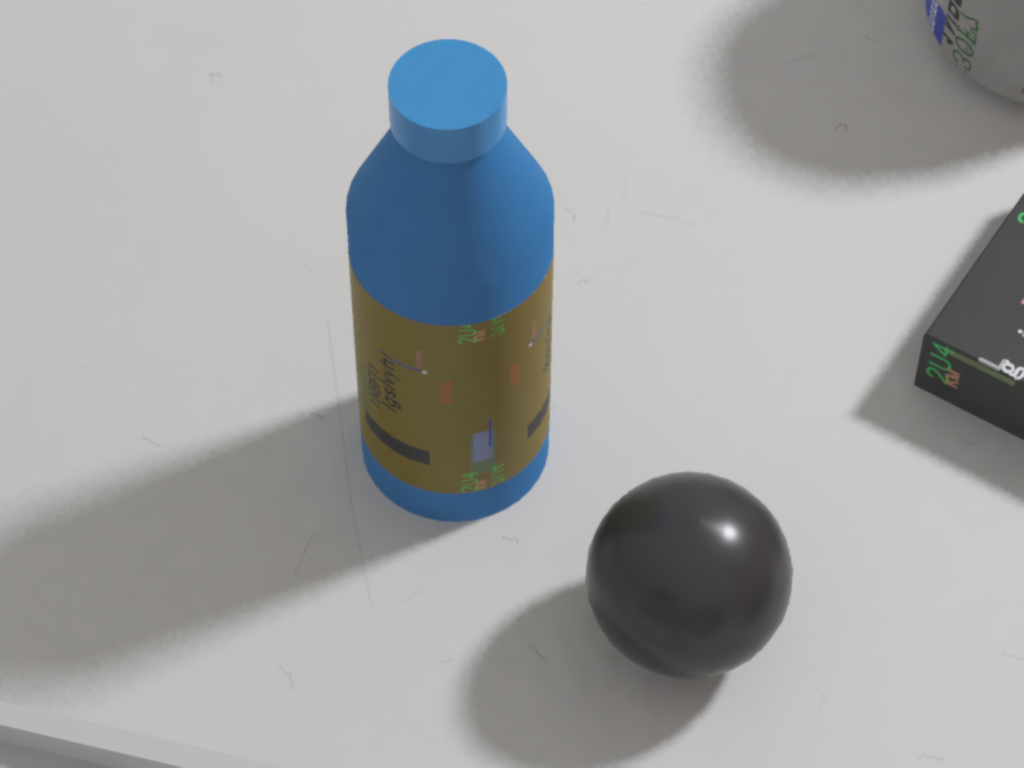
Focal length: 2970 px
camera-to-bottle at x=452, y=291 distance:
77cm
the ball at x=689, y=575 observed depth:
79cm
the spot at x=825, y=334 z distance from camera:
90cm
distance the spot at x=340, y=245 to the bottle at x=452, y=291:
15cm
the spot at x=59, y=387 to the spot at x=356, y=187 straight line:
15cm
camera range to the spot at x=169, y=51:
96cm
